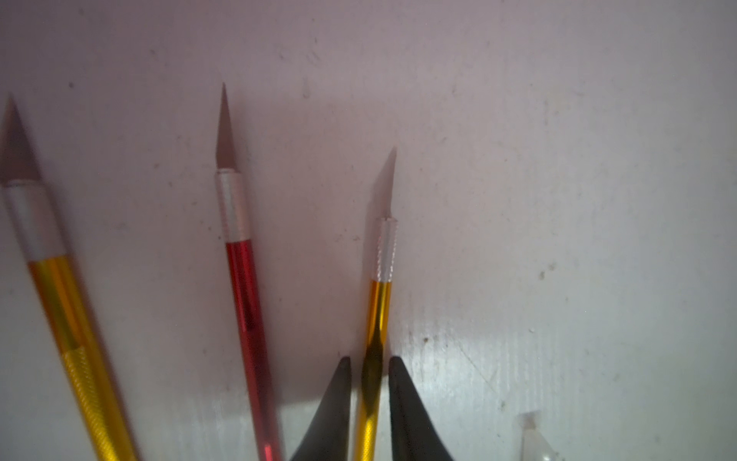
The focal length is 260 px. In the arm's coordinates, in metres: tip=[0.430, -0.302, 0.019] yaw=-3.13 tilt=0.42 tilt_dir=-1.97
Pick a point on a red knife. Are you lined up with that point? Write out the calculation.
Red knife: at (246, 299)
Spot straight below the gripper: (370, 372)
Offset right in the picture ≈ -0.042 m
Offset up in the picture ≈ 0.029 m
Picture right, in the arm's axes = (cos(yaw), sin(yaw)) = (cos(-3.13), sin(-3.13)) = (-1.000, -0.012)
Picture up, in the arm's axes = (-sin(yaw), cos(yaw)) = (0.012, -1.000)
Move = offset right * picture right + offset up * picture up = -0.042 * (-1.000, -0.012) + 0.029 * (0.012, -1.000) = (0.042, -0.028) m
New position = tip + move = (0.430, -0.302) + (0.042, -0.028) = (0.472, -0.330) m
Length of the move = sqrt(0.042^2 + (-0.028)^2) = 0.050 m
Lined up (within 0.02 m)? 0.050 >= 0.02, so no
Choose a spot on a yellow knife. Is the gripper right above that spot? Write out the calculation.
Yellow knife: at (379, 319)
Spot straight below the gripper: (370, 372)
Offset right in the picture ≈ 0.003 m
Offset up in the picture ≈ 0.019 m
Picture right, in the arm's axes = (cos(yaw), sin(yaw)) = (cos(-3.13), sin(-3.13)) = (-1.000, -0.012)
Picture up, in the arm's axes = (-sin(yaw), cos(yaw)) = (0.012, -1.000)
Move = offset right * picture right + offset up * picture up = 0.003 * (-1.000, -0.012) + 0.019 * (0.012, -1.000) = (-0.003, -0.019) m
New position = tip + move = (0.430, -0.302) + (-0.003, -0.019) = (0.427, -0.321) m
Length of the move = sqrt((-0.003)^2 + (-0.019)^2) = 0.019 m
Lined up (within 0.02 m)? 0.019 < 0.02, so yes
